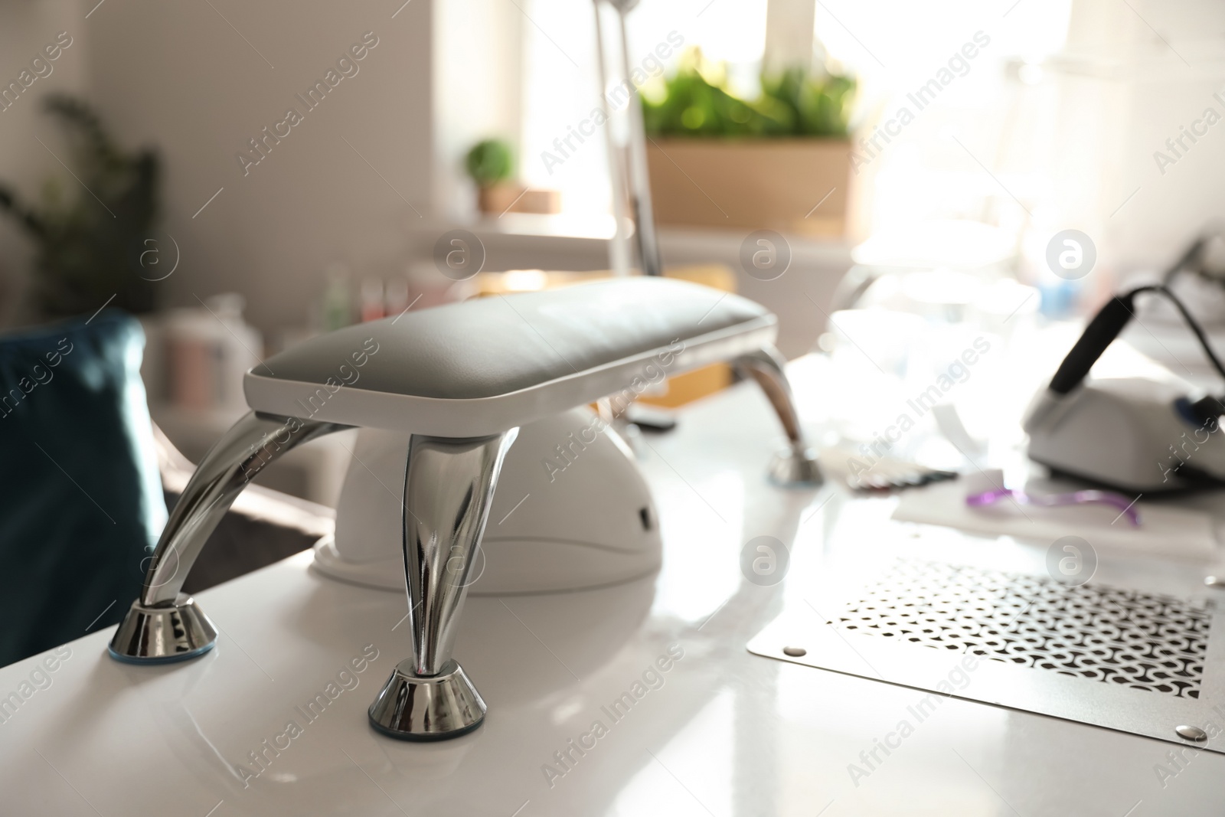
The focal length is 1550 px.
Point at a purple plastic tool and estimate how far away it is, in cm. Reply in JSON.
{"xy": [1060, 500], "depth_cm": 101.3}
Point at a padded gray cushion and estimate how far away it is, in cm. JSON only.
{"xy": [516, 339], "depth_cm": 74.3}
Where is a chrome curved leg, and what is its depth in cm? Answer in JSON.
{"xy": [439, 583], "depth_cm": 68.6}
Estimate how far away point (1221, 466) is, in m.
1.035
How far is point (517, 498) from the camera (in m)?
0.836
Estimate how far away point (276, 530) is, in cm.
135.7
